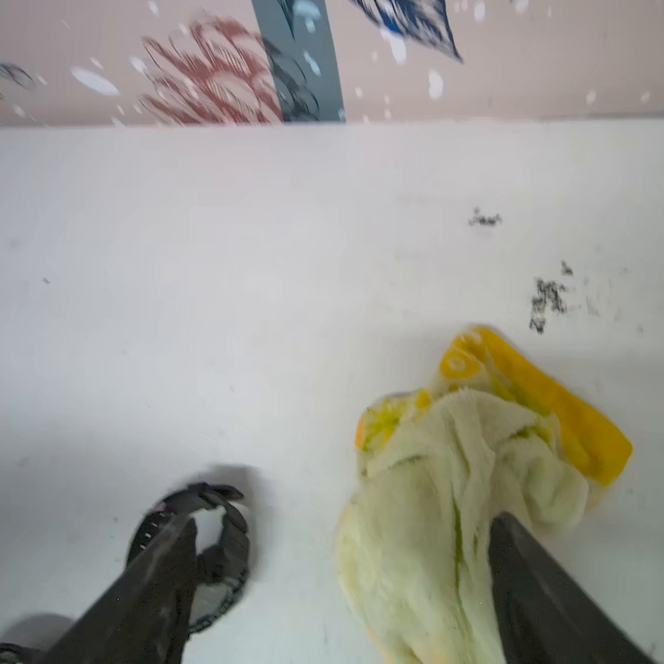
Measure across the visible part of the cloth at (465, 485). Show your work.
True size ~ 18.3 cm
Edge pixels: (372, 637), (537, 370)
Apparent size = sqrt((537 - 372)**2 + (637 - 370)**2) = 314 px
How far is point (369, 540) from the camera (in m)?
0.20
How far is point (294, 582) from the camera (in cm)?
24.1
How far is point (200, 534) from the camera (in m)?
0.26
